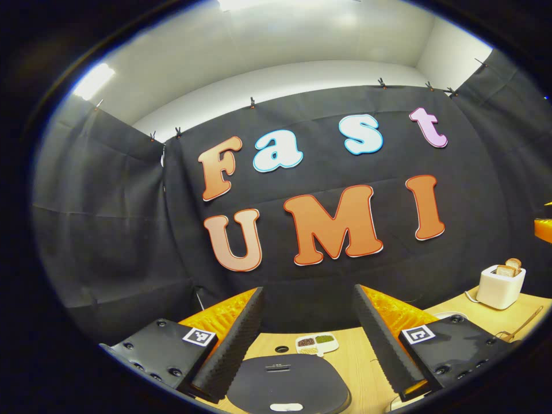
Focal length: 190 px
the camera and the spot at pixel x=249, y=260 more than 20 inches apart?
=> yep
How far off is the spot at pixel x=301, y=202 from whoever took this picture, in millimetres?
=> 748 millimetres
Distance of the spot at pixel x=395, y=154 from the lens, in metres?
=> 0.653 metres
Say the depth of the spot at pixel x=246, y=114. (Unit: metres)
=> 0.984 metres
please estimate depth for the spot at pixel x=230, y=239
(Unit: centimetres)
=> 88.3 centimetres
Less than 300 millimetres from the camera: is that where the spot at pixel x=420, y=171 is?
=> nope
